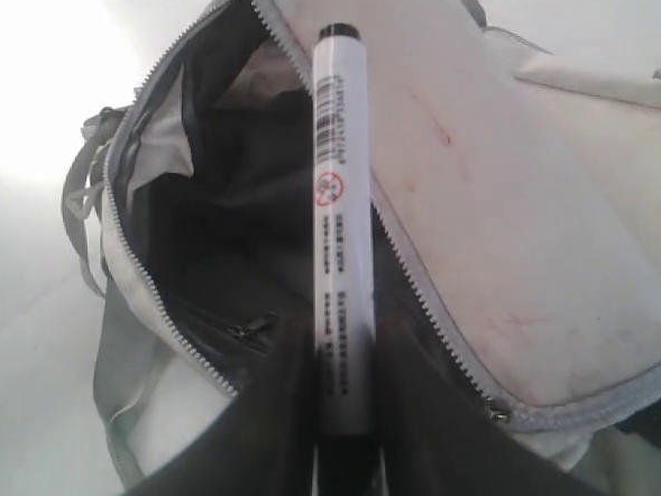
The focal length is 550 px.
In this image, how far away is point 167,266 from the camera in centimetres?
34.3

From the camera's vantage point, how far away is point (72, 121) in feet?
1.86

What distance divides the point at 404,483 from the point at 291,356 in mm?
30

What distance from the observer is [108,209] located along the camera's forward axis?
12.67 inches

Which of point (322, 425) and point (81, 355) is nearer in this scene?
point (322, 425)

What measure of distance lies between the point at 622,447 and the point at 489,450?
0.833ft

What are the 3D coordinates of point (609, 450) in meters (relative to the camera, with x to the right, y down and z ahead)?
(0.139, 0.100, 0.281)

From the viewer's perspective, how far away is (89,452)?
355mm

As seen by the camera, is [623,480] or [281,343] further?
[623,480]

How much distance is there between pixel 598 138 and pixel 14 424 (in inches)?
16.24

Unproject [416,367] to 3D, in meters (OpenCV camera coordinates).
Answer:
(0.015, 0.020, 0.095)

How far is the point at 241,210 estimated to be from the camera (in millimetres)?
349

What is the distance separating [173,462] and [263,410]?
0.02 metres

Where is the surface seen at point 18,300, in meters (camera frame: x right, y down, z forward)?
(-0.243, 0.041, 0.437)

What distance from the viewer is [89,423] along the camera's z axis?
14.43 inches

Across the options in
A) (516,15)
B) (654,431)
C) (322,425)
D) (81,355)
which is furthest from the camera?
(516,15)

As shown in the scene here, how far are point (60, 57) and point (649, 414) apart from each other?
66.8cm

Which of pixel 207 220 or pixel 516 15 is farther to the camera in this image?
pixel 516 15

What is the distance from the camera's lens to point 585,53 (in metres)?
0.54

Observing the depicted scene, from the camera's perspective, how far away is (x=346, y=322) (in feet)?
0.35

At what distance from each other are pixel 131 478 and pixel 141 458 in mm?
13

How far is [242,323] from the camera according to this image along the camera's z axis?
34.3 centimetres

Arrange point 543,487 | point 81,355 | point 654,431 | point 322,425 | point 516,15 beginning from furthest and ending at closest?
point 516,15, point 81,355, point 654,431, point 322,425, point 543,487
